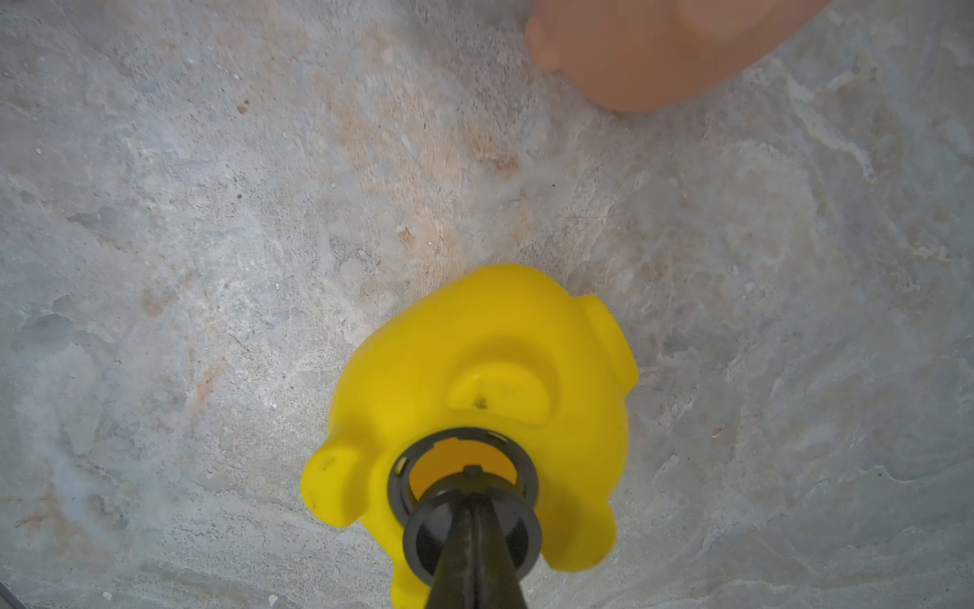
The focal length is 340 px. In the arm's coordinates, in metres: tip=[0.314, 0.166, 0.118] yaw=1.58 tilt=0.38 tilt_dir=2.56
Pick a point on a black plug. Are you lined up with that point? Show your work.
Black plug: at (421, 532)
Going straight down, the gripper lands at: (433, 386)
Error right in the picture ≈ -0.014 m
Error up in the picture ≈ -0.001 m
Picture right, in the arm's axes = (cos(yaw), sin(yaw)) = (cos(1.58), sin(1.58)) = (-0.009, 1.000)
Picture up, in the arm's axes = (-sin(yaw), cos(yaw)) = (-1.000, -0.009)
Move = error right × picture right + error up × picture up = -0.014 × (-0.009, 1.000) + (-0.001) × (-1.000, -0.009) = (0.001, -0.014) m
Goal = tip + move = (0.314, 0.166) + (0.001, -0.014) = (0.315, 0.152) m
Distance to move = √(0.001² + (-0.014)²) = 0.014 m
Lined up (within 0.02 m)? 0.014 < 0.02, so yes
